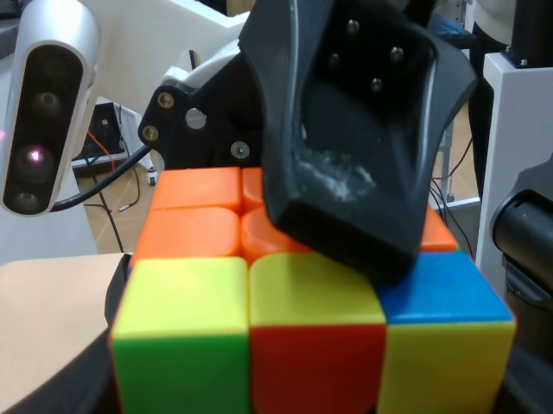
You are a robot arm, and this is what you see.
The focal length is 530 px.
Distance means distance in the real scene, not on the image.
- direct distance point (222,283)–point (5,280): 0.689 meters
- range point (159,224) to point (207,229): 0.009 meters
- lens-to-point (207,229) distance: 0.091 meters
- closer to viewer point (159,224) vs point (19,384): point (159,224)
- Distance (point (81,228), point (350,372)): 1.148 meters
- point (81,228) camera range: 1.137 meters
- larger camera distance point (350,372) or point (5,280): point (5,280)
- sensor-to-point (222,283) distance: 0.078 meters
